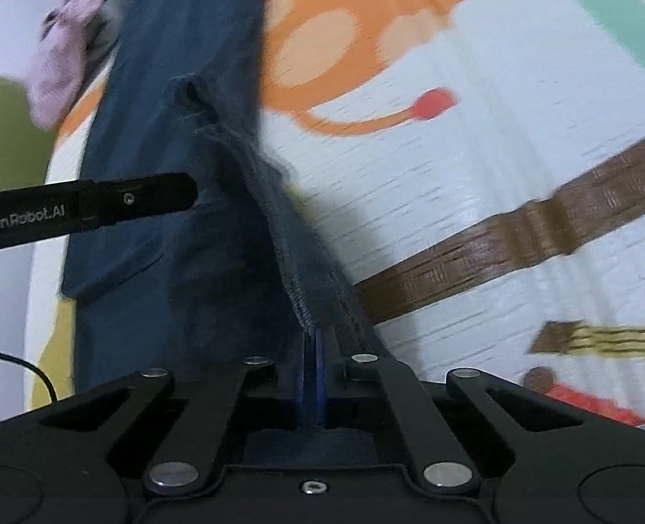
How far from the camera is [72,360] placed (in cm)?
39.6

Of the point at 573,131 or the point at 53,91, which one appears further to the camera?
the point at 53,91

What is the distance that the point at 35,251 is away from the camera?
0.572 metres

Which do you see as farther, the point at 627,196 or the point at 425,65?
the point at 425,65

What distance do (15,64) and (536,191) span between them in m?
2.038

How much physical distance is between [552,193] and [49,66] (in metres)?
0.777

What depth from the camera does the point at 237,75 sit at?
34.2 centimetres

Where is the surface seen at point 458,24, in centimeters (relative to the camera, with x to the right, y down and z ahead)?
(8.6, -14.7, 25.7)

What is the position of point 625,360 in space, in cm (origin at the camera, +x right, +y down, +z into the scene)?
(12.5, 4.2, 16.1)

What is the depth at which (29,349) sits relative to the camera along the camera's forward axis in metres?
0.498

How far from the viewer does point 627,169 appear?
179 mm

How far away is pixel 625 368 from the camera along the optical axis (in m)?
0.160

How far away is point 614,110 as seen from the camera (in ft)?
0.619

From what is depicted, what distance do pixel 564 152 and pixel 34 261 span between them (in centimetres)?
64.0

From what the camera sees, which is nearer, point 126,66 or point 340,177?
point 340,177

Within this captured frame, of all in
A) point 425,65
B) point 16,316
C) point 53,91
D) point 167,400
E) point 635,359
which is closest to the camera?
point 167,400

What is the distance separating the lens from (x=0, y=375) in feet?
3.725

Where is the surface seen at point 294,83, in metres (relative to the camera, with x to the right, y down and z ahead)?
(-0.020, -0.129, 0.323)

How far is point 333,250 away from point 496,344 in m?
0.105

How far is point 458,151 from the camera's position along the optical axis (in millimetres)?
231

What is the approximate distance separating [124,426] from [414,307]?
0.172 m

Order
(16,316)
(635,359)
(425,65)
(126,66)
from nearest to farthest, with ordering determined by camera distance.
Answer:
(635,359) < (425,65) < (126,66) < (16,316)

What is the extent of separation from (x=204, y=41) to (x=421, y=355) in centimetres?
35.4
